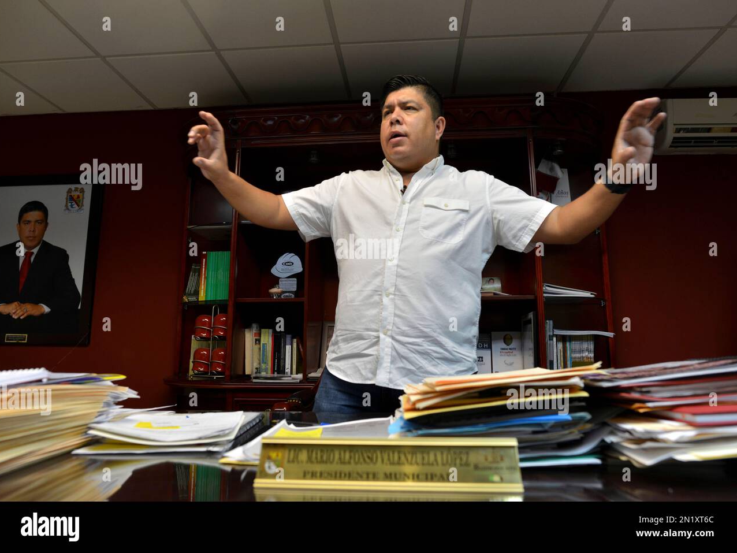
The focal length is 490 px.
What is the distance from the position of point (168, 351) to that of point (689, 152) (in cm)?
386

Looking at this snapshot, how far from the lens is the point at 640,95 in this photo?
11.3ft

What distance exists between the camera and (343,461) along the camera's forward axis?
1.77 feet

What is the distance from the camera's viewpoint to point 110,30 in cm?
281

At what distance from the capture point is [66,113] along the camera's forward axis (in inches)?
150

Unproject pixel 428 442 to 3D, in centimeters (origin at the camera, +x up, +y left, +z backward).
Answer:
(-18, -7, -54)

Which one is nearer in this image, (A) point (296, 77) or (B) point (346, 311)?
(B) point (346, 311)

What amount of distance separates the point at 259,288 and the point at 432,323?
2176 mm

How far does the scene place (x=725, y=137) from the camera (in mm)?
3228

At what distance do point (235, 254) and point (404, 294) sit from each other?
1863 millimetres

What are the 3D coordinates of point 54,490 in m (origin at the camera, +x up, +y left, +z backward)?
(-0.23, 0.34, -0.53)

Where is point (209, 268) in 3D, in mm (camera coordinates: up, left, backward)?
(50, 1060, -3294)

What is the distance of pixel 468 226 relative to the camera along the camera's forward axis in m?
1.61

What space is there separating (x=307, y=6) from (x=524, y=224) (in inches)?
72.2

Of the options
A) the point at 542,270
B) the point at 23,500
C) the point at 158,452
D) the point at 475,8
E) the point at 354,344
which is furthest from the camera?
the point at 542,270

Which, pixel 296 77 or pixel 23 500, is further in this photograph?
pixel 296 77

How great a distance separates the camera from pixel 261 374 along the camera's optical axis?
3.08m

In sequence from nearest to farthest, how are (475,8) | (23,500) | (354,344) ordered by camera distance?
(23,500)
(354,344)
(475,8)

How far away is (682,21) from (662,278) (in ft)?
5.09

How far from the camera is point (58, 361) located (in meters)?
3.55

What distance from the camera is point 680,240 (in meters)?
3.33

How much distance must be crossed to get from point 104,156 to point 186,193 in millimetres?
801

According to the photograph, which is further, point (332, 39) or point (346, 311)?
point (332, 39)
